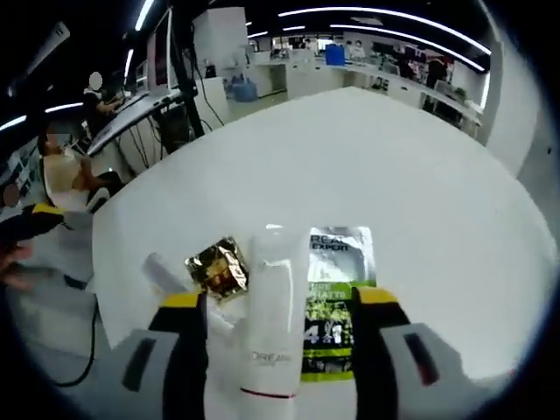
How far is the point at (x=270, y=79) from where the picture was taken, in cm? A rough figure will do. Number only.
289
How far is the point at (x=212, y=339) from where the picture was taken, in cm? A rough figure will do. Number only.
13
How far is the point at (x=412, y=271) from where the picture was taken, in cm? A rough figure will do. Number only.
15
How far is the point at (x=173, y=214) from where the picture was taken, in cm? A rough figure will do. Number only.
24
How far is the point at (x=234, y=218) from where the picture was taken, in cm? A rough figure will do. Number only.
22
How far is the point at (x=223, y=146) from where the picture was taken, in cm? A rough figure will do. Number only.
36
